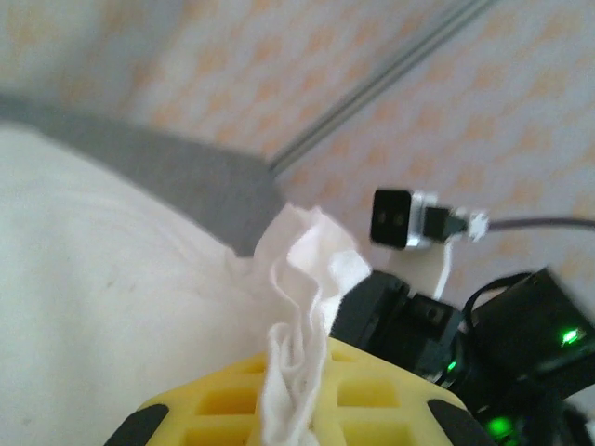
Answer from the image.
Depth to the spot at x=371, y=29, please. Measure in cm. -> 63.1 centimeters.
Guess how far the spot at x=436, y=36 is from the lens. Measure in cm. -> 68.8 centimeters.
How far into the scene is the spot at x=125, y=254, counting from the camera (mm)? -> 447 millimeters.
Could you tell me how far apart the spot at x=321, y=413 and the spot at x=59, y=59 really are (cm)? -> 52.9 centimeters.
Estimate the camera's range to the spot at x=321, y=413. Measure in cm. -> 5.6 centimeters.
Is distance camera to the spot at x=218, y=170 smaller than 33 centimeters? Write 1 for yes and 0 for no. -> 0
